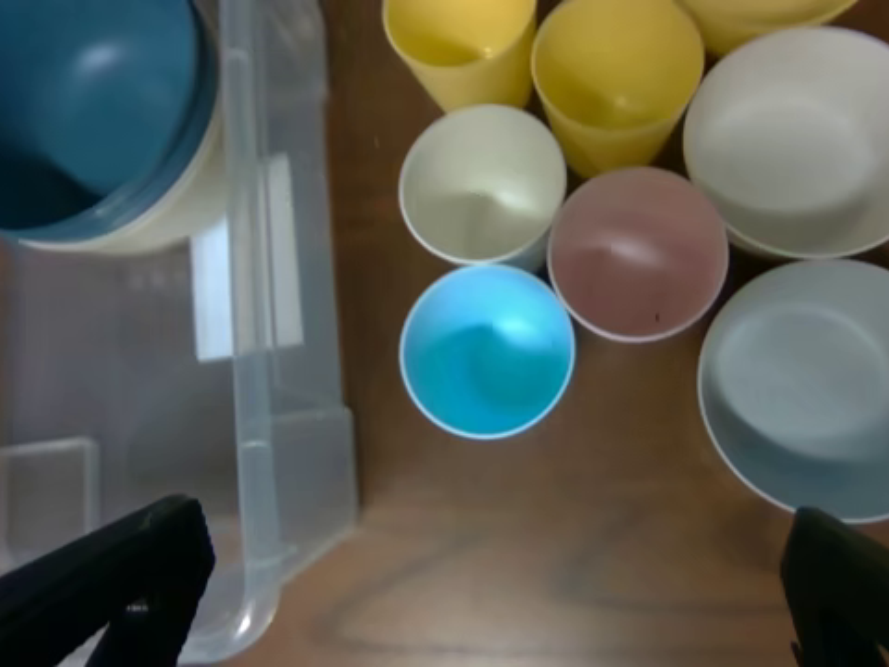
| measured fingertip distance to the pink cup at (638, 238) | 0.257 m. |
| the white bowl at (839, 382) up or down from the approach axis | Down. |
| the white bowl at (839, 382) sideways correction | 0.180 m to the right. |
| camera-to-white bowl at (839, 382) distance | 0.307 m. |
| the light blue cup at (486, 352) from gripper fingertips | 0.248 m. |
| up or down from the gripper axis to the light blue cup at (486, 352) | Down. |
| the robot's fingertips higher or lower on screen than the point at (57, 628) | Higher. |
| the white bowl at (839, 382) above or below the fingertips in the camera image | Above. |
